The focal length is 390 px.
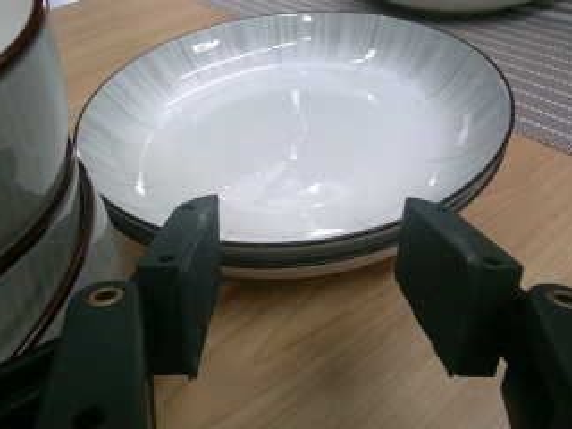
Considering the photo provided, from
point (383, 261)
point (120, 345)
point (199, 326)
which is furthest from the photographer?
point (383, 261)

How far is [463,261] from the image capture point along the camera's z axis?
0.074 meters

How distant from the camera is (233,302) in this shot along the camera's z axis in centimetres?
14.2

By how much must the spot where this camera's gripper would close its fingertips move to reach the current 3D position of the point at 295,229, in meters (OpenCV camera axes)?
(-0.003, -0.002, 0.033)

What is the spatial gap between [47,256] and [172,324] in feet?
0.087

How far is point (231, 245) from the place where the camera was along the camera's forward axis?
0.110 meters

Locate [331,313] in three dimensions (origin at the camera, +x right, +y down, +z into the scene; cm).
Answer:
(1.6, 3.4, 13.5)

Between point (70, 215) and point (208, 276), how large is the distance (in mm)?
31

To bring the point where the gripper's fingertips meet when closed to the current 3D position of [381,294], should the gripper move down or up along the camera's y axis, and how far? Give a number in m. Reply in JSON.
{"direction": "down", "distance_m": 0.021}

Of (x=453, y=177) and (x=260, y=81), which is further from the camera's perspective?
(x=260, y=81)

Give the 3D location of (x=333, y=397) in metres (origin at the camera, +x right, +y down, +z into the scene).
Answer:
(0.014, 0.055, 0.116)

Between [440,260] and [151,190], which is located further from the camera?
[151,190]

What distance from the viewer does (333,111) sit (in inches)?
8.13

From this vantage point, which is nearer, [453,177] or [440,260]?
[440,260]

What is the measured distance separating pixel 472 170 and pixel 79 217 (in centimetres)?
12.1

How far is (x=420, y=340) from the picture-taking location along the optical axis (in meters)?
0.126

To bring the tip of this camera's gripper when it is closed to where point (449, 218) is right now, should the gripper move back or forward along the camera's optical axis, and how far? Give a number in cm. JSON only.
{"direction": "back", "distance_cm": 2.7}

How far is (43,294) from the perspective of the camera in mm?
70

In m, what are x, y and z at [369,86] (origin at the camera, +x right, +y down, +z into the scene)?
(0.045, -0.070, 0.213)

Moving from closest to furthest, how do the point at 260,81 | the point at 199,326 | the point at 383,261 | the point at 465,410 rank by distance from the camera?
the point at 199,326, the point at 465,410, the point at 383,261, the point at 260,81

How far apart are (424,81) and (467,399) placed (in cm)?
14.9

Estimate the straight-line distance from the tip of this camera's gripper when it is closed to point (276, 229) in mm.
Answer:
34

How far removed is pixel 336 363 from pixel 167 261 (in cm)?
7.6

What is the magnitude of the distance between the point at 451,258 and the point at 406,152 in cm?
11.0

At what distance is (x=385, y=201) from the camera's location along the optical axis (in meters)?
0.156

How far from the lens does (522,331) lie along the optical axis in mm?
68

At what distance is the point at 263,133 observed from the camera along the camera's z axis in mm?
198
